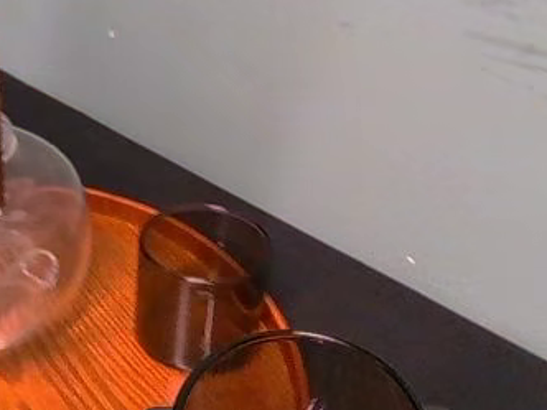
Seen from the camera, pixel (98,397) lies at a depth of 29.8 centimetres.
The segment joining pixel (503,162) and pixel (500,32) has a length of 7.1 centimetres.
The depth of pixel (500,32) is 34.8 centimetres.
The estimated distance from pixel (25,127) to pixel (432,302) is 35.6 centimetres.
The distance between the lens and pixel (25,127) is 54.0 centimetres.
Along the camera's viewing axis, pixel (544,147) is 35.1 centimetres out.
